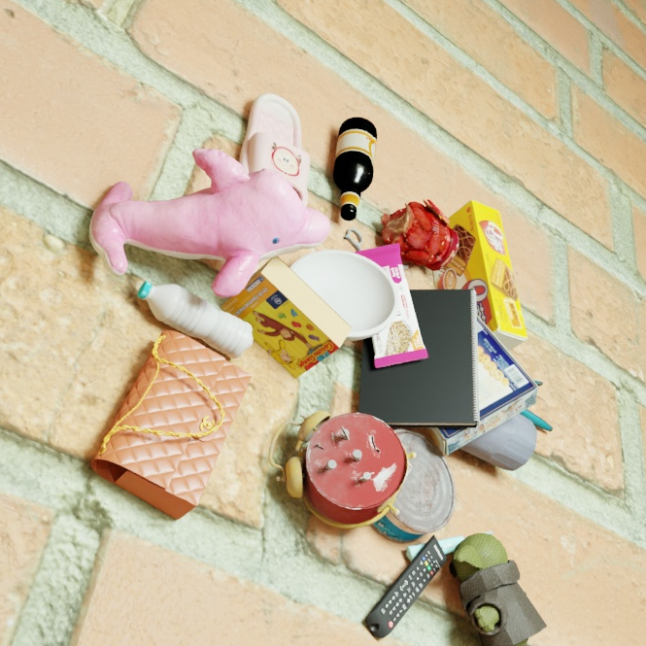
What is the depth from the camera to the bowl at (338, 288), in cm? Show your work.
Edges: (322, 249), (385, 328)
Physical span across the line of sight ≈ 13.0 cm
Span in the image = √((385 - 322)² + (328 - 249)²) = 101 px
Focal length ≈ 890 px
Depth = focal length · physical span / span in the image = 890 · 13.0 / 101 = 114.6 cm
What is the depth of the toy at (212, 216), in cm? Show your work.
Edges: (106, 193), (323, 241)
Physical span across the line of sight ≈ 24.6 cm
Span in the image = √((323 - 106)² + (241 - 193)²) = 222 px
Depth = focal length · physical span / span in the image = 890 · 24.6 / 222 = 98.6 cm
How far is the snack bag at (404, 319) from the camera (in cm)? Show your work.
Edges: (378, 246), (401, 363)
Physical span across the line of sight ≈ 16.0 cm
Span in the image = √((401 - 378)² + (363 - 246)²) = 119 px
Depth = focal length · physical span / span in the image = 890 · 16.0 / 119 = 119.7 cm
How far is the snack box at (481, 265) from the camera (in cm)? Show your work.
Edges: (474, 200), (506, 346)
Physical span across the line of sight ≈ 22.3 cm
Span in the image = √((506 - 474)² + (346 - 200)²) = 149 px
Depth = focal length · physical span / span in the image = 890 · 22.3 / 149 = 133.2 cm
